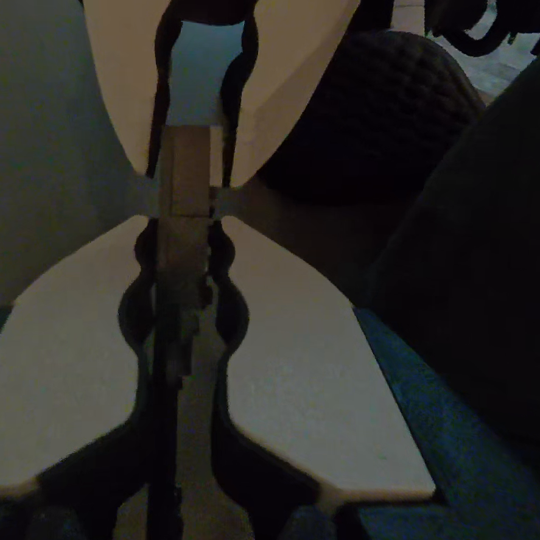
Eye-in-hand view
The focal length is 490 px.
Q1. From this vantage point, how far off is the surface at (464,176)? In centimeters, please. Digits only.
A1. 24.6

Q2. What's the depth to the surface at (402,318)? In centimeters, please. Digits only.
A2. 25.2

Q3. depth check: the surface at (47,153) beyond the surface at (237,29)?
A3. No.

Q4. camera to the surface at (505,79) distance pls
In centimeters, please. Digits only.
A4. 131.0

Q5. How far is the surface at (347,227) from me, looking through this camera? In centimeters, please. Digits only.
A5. 30.5

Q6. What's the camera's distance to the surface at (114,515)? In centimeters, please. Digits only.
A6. 19.8

